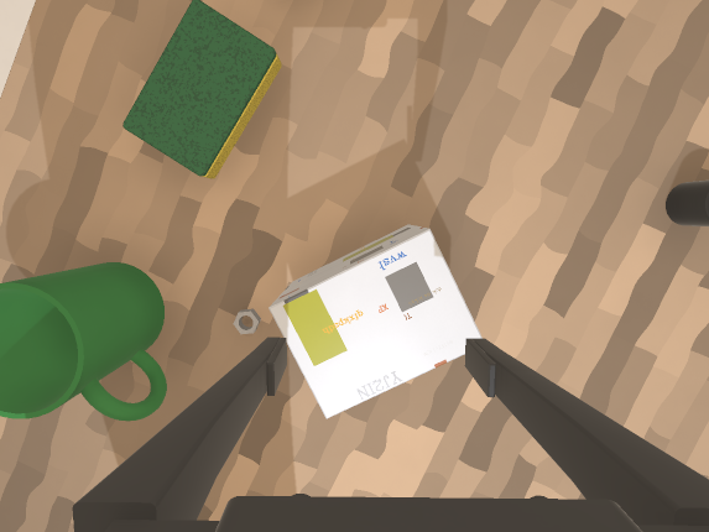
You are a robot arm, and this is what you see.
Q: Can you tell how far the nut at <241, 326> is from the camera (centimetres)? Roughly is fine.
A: 31
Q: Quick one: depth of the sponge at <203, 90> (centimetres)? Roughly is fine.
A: 26
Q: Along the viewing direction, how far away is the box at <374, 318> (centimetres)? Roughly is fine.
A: 22
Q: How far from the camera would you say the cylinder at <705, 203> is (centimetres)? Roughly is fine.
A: 27
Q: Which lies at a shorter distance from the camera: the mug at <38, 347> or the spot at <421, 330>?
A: spot at <421, 330>
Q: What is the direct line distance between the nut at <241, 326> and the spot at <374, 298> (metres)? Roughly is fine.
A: 0.13
